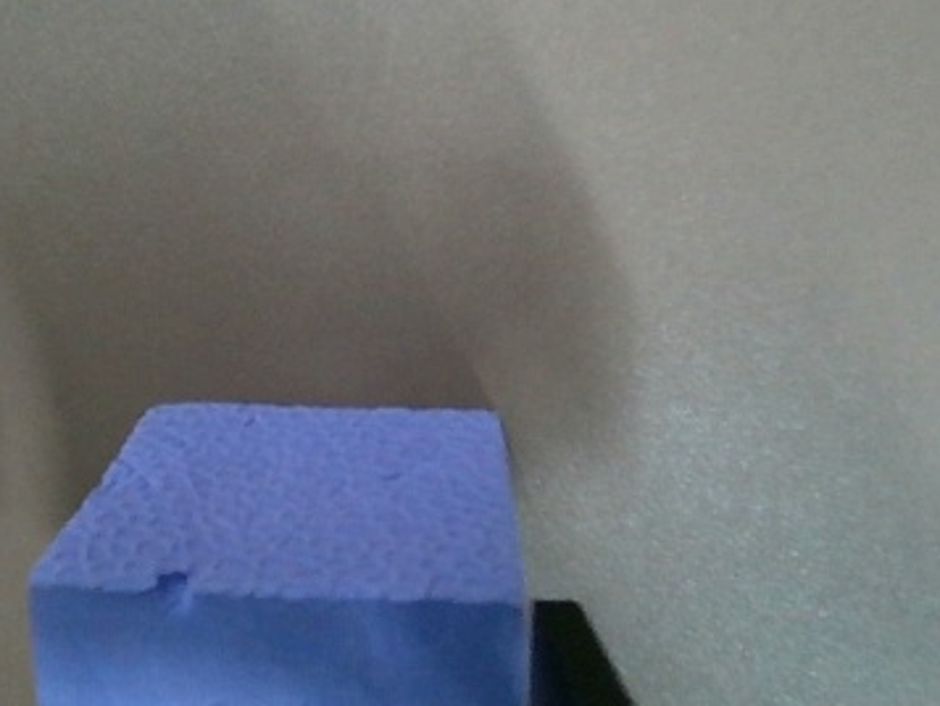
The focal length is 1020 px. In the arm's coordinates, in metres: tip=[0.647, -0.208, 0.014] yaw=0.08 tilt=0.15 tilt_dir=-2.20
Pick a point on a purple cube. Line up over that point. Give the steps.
Purple cube: pixel (285, 688)
Spot straight below the gripper: (257, 660)
Error right in the image ≈ 0.010 m
Error up in the image ≈ 0.022 m, ignoring height (the point only appears below the landing spot because of the viewpoint)
Image right, in the arm's axes = (cos(yaw), sin(yaw)) = (cos(0.08), sin(0.08)) = (0.997, 0.080)
Image up, in the arm's axes = (-sin(yaw), cos(yaw)) = (-0.080, 0.997)
Move = error right × image right + error up × image up = 0.010 × (0.997, 0.080) + 0.022 × (-0.080, 0.997) = (0.008, 0.023) m
New position = tip + move = (0.647, -0.208) + (0.008, 0.023) = (0.655, -0.185) m
Distance to move = √(0.008² + 0.023²) = 0.024 m
Lined up to begin with (within 0.02 m)? 0.024 ≥ 0.02, so no
